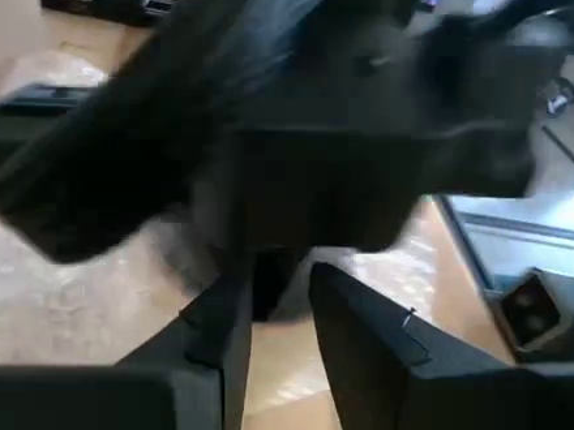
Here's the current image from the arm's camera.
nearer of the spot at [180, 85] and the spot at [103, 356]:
the spot at [180, 85]
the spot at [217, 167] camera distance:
8.5 centimeters
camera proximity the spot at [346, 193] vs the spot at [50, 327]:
the spot at [346, 193]
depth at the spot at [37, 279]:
24.5 centimeters
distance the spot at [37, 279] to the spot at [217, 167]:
21.7 centimeters
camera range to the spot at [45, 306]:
23.4 centimeters
